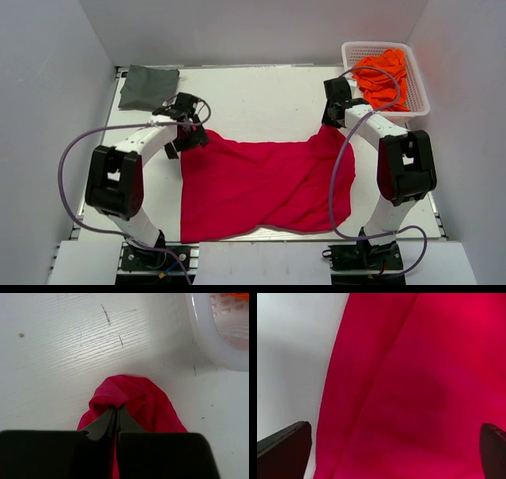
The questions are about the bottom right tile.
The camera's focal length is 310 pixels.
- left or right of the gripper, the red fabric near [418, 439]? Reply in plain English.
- The answer is right.
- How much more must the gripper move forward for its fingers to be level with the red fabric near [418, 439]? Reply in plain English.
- Roughly 2.8 cm.
